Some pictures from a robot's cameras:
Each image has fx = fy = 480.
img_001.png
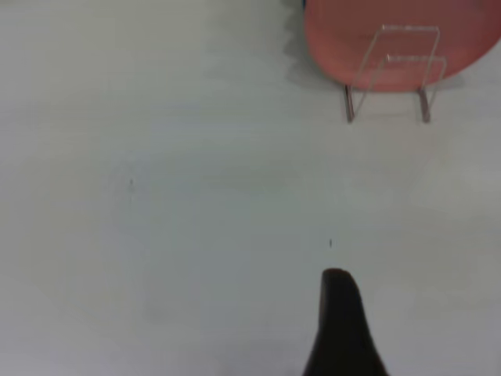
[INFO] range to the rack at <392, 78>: 0.530 m.
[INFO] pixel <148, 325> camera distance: 0.457 m.
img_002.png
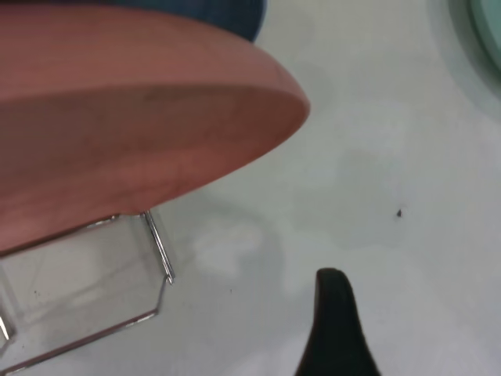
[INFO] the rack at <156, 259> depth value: 0.266 m.
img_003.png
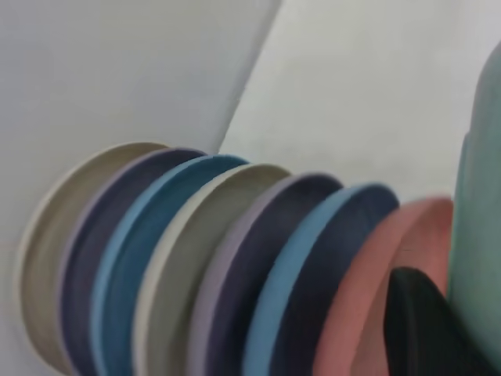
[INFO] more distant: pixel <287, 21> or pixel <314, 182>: Pixel <287, 21>.
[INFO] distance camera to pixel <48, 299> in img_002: 0.251 m.
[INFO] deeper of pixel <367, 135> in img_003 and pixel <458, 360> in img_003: Pixel <367, 135> in img_003.
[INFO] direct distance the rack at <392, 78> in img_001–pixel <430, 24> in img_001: 0.073 m.
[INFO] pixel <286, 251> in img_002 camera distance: 0.287 m.
